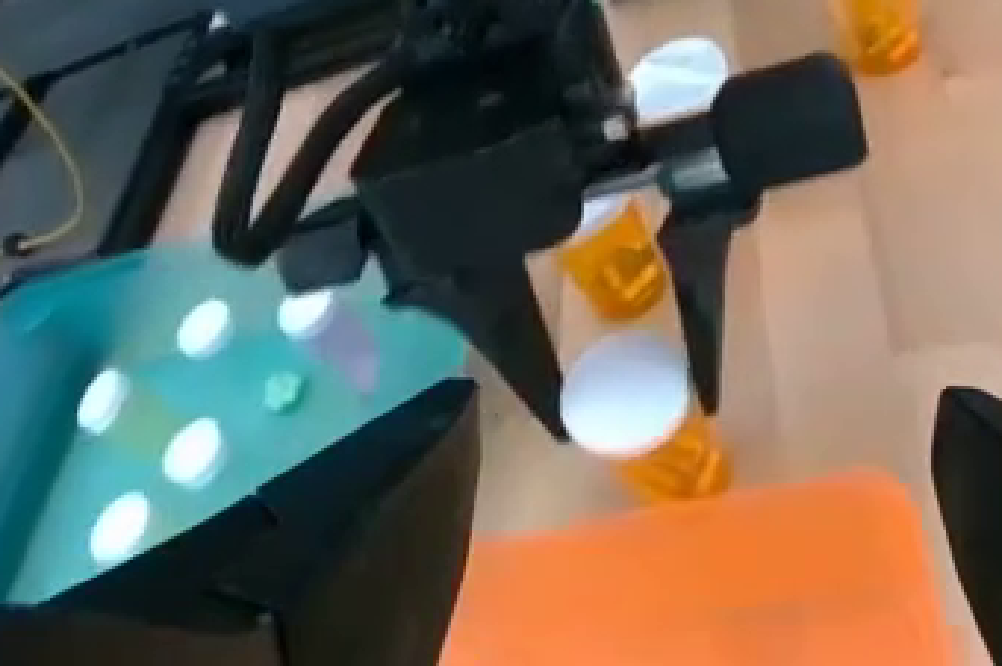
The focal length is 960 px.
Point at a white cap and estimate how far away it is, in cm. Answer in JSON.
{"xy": [626, 402], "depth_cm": 31.0}
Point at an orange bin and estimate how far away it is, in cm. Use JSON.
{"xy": [696, 643], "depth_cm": 33.2}
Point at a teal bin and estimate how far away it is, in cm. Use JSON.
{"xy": [22, 484], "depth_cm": 46.7}
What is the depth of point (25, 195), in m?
2.55
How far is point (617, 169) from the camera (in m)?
0.24
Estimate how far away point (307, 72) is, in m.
0.64
